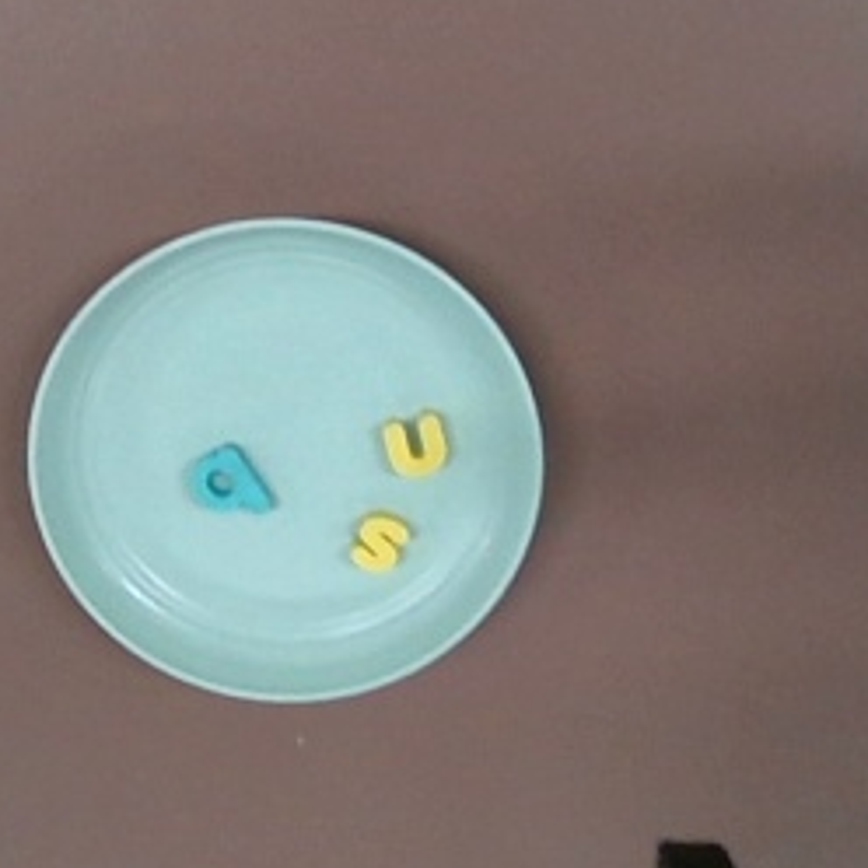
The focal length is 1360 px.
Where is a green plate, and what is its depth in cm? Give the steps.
Location: (250, 607)
Endpoints: (26, 460), (544, 460)
Apparent size = 544 - 26 = 518 px
Physical size ≈ 19.9 cm
Depth = focal length * physical size / apparent size = 1360 * 19.9 / 518 = 52.2 cm
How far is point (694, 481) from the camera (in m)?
0.550
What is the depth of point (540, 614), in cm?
56.8
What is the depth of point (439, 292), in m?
0.507
